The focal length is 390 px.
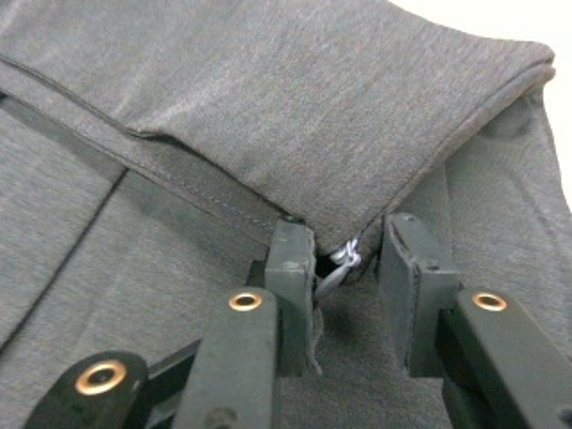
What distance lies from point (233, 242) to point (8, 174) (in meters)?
0.09

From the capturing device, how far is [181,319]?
0.428ft

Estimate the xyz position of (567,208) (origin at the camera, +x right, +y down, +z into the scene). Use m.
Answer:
(0.111, -0.002, 0.145)

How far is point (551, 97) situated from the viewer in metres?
0.18

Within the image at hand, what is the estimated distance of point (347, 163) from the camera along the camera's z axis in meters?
0.12

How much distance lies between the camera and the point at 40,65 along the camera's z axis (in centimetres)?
17.0

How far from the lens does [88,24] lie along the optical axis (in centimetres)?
17.8

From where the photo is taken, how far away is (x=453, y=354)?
0.07 m

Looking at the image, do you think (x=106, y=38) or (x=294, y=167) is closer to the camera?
(x=294, y=167)

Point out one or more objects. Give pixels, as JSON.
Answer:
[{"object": "small white thread", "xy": [344, 258]}]

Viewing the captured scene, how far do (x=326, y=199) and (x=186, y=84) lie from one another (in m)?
0.08

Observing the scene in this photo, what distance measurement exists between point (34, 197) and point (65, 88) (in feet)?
0.16

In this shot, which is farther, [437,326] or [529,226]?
[529,226]

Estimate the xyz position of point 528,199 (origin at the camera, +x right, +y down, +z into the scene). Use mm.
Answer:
(96, -6, 148)

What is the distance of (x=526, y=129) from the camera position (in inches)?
6.42

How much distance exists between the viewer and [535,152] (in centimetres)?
15.7

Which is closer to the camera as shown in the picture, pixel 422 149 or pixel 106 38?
pixel 422 149

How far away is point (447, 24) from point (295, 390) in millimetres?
194
